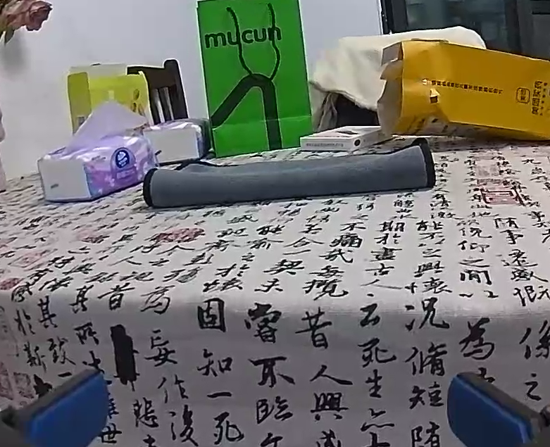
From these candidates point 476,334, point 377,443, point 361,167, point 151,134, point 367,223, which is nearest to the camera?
point 476,334

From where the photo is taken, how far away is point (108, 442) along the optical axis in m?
0.34

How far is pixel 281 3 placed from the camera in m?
0.82

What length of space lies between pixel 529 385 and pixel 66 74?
1236 mm

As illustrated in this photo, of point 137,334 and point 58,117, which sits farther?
point 58,117

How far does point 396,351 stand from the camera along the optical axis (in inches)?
10.11

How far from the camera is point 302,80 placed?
855 millimetres

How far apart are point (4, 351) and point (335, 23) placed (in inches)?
80.58

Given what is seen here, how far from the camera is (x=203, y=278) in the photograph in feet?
1.06

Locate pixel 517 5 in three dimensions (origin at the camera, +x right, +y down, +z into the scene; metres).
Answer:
(1.050, -0.969, 1.974)

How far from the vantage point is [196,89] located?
5.933 ft

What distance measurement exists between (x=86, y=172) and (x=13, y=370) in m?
0.31

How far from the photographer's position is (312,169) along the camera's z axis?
1.650 feet

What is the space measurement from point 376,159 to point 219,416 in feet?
0.97

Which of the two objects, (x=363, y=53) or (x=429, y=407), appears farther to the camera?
(x=363, y=53)

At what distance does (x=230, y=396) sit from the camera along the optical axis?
0.30 m

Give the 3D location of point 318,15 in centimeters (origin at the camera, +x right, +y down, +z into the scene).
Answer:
(18.3, -88.8, 210.1)

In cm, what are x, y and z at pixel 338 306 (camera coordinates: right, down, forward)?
(3.2, 4.2, 26.5)

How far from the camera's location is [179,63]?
5.594 feet

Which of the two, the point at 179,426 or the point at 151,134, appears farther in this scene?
the point at 151,134

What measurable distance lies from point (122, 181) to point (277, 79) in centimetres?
32.9

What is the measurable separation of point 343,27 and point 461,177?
1.78 meters

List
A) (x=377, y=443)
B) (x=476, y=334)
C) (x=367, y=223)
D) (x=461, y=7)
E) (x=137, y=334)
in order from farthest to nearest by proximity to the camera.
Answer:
(x=461, y=7) → (x=367, y=223) → (x=137, y=334) → (x=377, y=443) → (x=476, y=334)
